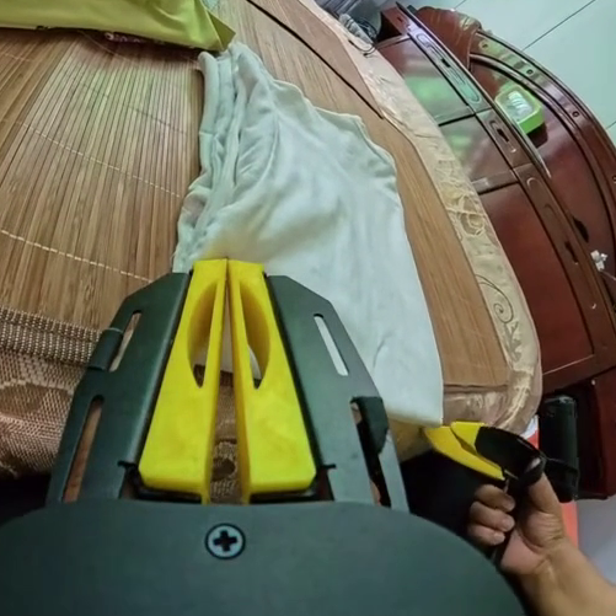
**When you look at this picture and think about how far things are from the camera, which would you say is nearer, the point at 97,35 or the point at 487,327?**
Should be the point at 97,35.

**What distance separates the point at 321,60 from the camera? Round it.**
I'd estimate 93 cm.

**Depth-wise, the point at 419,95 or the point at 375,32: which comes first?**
The point at 419,95.

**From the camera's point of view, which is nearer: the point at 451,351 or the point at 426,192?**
The point at 451,351 sits closer.

